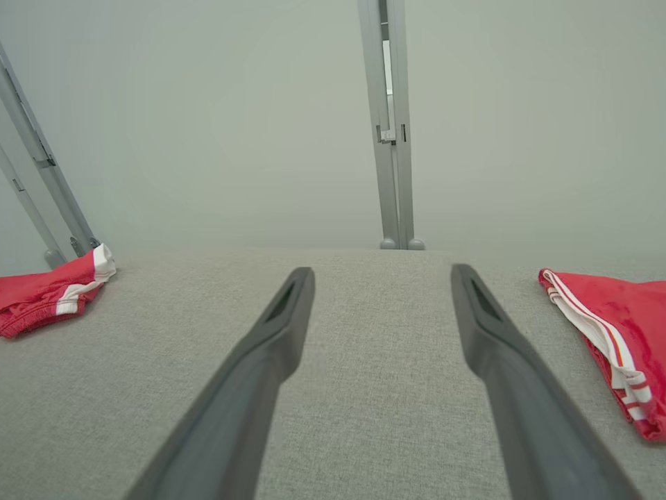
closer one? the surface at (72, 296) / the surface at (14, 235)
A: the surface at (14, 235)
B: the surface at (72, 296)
B: the surface at (72, 296)
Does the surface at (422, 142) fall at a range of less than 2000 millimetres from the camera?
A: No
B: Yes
B: Yes
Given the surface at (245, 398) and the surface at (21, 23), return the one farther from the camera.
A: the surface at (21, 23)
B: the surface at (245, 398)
A: the surface at (21, 23)
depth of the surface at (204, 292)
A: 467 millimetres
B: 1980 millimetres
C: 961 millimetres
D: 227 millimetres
A: 467 millimetres
